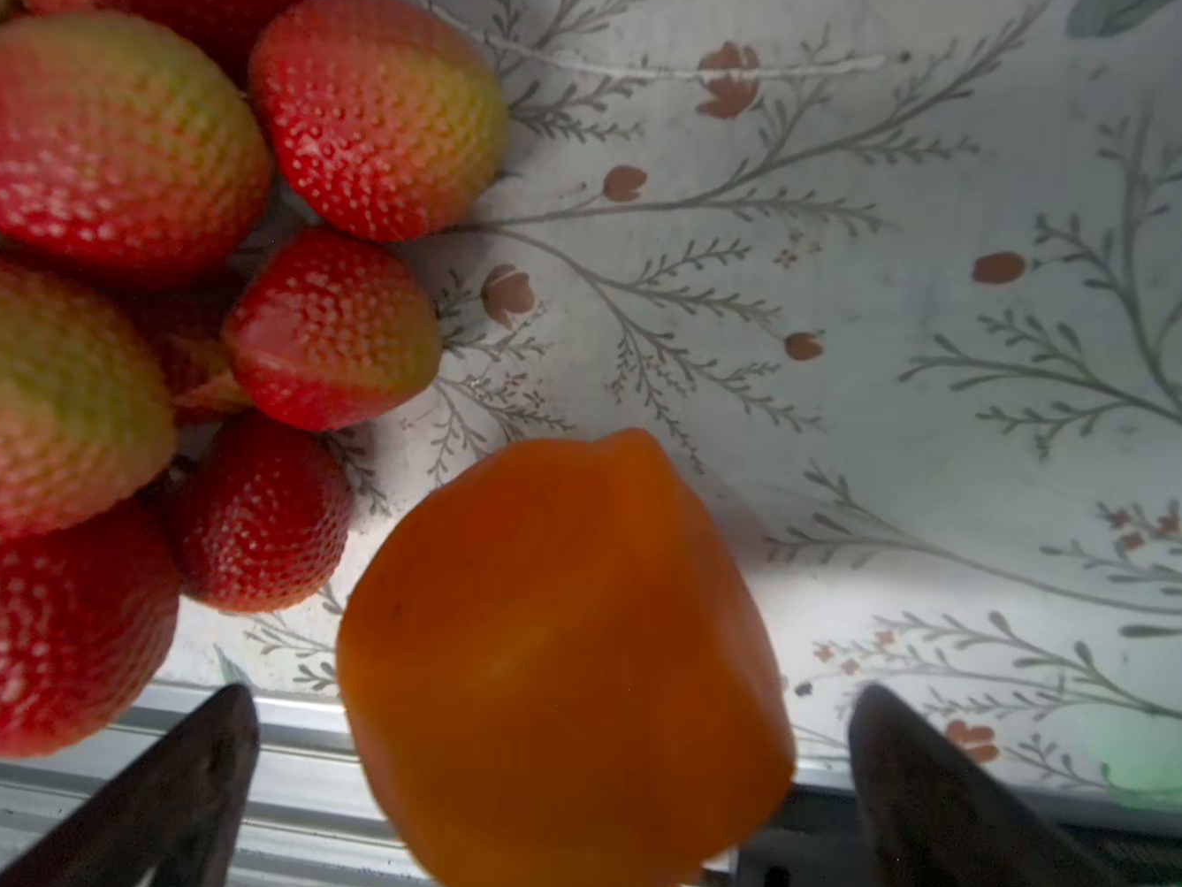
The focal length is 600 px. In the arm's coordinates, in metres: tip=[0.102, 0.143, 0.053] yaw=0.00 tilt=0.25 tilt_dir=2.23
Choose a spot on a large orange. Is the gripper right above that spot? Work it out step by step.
Large orange: pixel (547, 588)
Going straight down, the gripper lands at: (567, 724)
Error right in the picture ≈ -0.002 m
Error up in the picture ≈ 0.027 m
Picture right, in the arm's axes = (cos(yaw), sin(yaw)) = (cos(0.00), sin(0.00)) = (1.000, 0.000)
Picture up, in the arm's axes = (-sin(yaw), cos(yaw)) = (0.000, 1.000)
Move = error right * picture right + error up * picture up = -0.002 * (1.000, 0.000) + 0.027 * (0.000, 1.000) = (-0.002, 0.027) m
Goal = tip + move = (0.102, 0.143) + (-0.002, 0.027) = (0.100, 0.170) m
Length of the move = sqrt((-0.002)^2 + 0.027^2) = 0.027 m
Lined up (within 0.02 m)? 0.027 >= 0.02, so no
